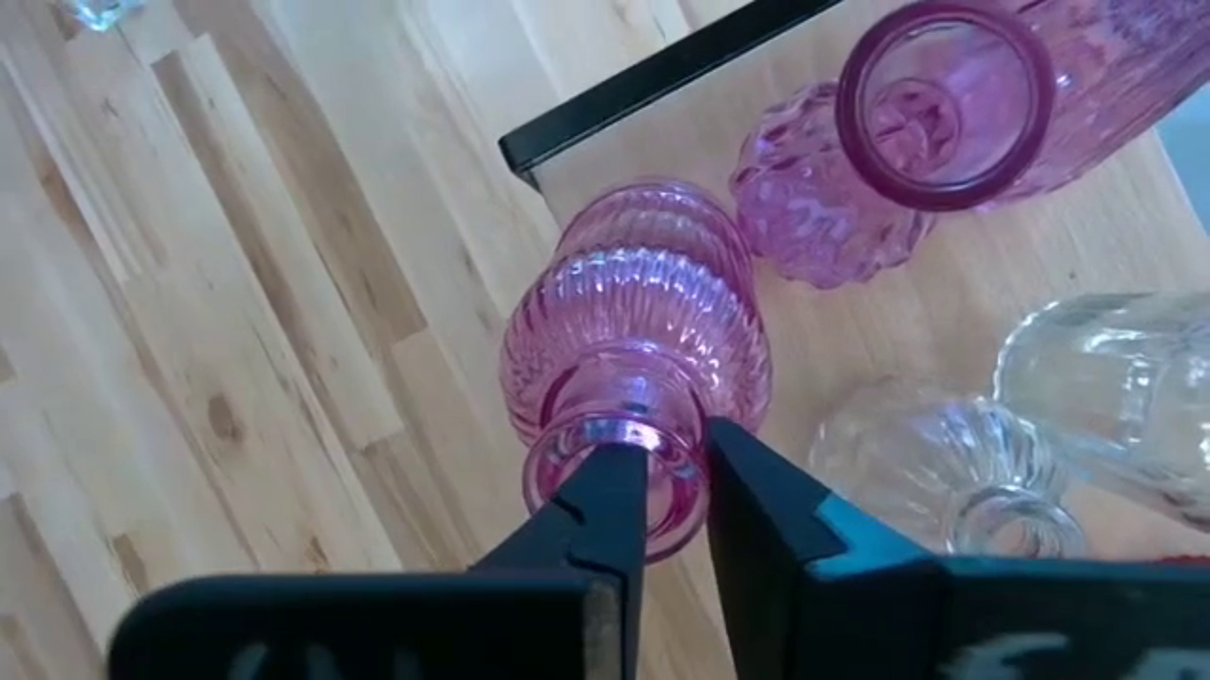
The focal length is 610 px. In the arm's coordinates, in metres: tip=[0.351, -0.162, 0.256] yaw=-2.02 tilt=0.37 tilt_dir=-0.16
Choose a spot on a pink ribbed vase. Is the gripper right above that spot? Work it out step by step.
Pink ribbed vase: pixel (639, 340)
Spot straight below the gripper: (676, 444)
Gap right in the image ≈ -0.006 m
Gap up in the image ≈ 0.018 m
Image right, in the arm's axes = (cos(yaw), sin(yaw)) = (cos(-2.02), sin(-2.02)) = (-0.434, -0.901)
Image up, in the arm's axes = (-sin(yaw), cos(yaw)) = (0.901, -0.434)
Move = gap right * image right + gap up * image up = -0.006 * (-0.434, -0.901) + 0.018 * (0.901, -0.434) = (0.019, -0.002) m
Target = tip + move = (0.351, -0.162) + (0.019, -0.002) = (0.370, -0.164) m
Length of the move = sqrt(0.019^2 + (-0.002)^2) = 0.019 m
Lined up (within 0.02 m)? 0.019 < 0.02, so yes
